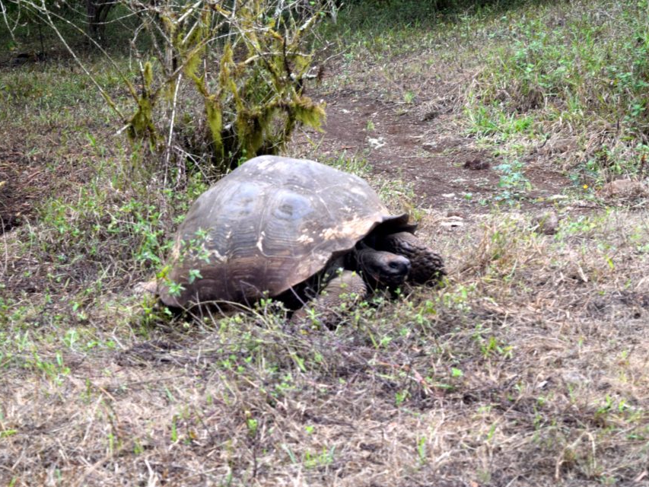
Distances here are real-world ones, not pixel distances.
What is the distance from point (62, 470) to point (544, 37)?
764 cm

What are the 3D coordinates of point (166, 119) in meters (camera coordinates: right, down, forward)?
(-1.20, -0.94, 6.22)

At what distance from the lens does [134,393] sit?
354cm

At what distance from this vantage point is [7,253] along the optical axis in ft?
18.6

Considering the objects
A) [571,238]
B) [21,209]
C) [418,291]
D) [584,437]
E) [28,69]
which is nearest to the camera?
[584,437]

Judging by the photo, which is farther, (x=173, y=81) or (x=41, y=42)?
(x=41, y=42)

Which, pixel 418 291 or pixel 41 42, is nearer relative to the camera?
pixel 418 291

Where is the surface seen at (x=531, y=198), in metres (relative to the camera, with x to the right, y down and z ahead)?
(1.65, -0.35, 6.57)

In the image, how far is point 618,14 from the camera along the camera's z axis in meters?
9.05

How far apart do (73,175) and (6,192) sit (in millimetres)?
576

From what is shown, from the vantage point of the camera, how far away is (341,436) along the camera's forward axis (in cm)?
327

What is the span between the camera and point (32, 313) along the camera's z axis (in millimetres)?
4782

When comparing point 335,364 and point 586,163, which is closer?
point 335,364

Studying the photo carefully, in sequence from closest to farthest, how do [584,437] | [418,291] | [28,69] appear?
[584,437], [418,291], [28,69]

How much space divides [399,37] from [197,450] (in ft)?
32.0

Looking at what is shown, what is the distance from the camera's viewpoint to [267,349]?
150 inches

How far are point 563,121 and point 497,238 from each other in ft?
10.2

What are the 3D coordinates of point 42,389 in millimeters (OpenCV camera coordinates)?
(-1222, 631, 3543)

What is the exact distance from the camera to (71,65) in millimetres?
12417

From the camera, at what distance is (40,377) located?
3.73 m

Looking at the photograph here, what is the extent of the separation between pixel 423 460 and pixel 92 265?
3122mm

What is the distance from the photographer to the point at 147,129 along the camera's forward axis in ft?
20.2

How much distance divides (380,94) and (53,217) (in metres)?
4.87
